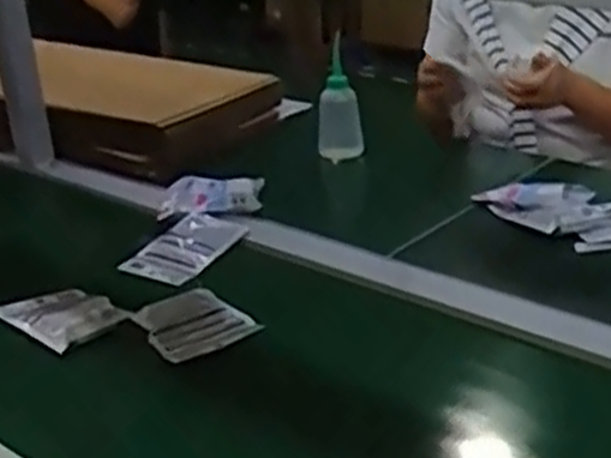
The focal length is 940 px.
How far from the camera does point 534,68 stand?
132.8 centimetres

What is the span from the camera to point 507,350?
1.062 m

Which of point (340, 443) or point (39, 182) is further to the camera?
point (39, 182)

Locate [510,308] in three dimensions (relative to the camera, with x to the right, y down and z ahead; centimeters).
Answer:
(22.3, 8.7, 100.8)

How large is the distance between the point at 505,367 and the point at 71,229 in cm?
71.6

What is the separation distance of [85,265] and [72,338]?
0.588 m

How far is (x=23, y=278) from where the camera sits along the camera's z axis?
148.5 centimetres

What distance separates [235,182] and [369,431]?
1.287 ft

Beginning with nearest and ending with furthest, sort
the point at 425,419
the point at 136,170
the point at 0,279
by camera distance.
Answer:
the point at 425,419
the point at 136,170
the point at 0,279

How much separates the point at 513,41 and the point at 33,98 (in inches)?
28.87

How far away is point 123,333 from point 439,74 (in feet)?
2.036

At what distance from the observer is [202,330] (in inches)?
36.97

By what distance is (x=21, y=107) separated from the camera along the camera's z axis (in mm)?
1375

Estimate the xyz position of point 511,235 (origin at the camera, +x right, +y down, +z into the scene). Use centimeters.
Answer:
(25.5, 0.8, 114.5)

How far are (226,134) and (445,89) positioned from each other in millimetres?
339

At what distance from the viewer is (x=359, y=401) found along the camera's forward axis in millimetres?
1003

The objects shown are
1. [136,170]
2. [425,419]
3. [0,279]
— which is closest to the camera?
[425,419]

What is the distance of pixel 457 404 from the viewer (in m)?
1.072

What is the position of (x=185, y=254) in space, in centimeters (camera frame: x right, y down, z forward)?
(-14.0, 3.0, 112.1)

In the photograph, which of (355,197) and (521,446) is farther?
(355,197)

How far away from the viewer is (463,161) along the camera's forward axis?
1399 mm

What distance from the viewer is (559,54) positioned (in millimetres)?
1406

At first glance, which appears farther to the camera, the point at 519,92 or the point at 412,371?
the point at 519,92
